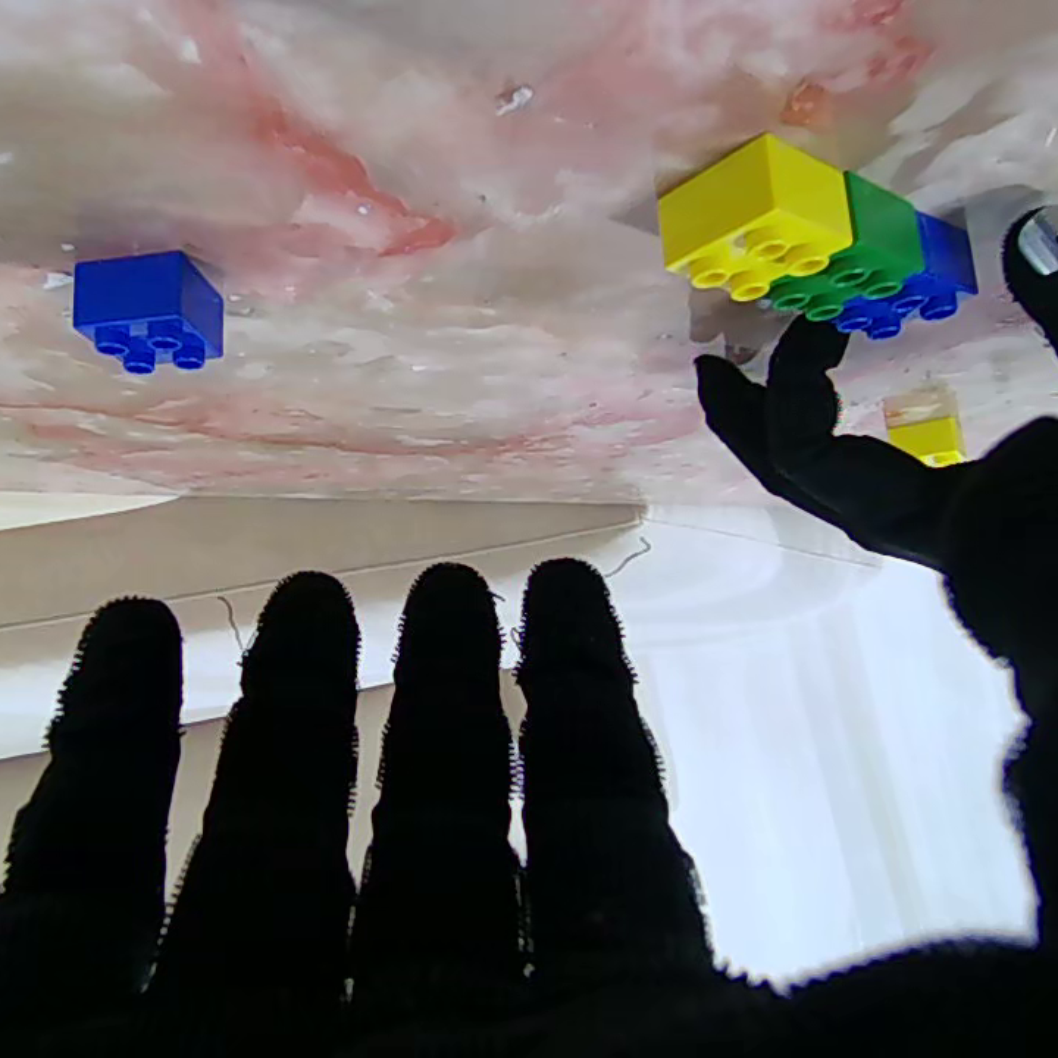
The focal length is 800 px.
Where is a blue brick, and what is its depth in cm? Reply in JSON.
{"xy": [150, 310], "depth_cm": 21.7}
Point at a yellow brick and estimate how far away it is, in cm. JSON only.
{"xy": [751, 218], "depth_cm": 18.5}
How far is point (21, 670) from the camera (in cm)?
47.0
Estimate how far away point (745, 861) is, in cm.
65.5
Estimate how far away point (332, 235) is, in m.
0.216
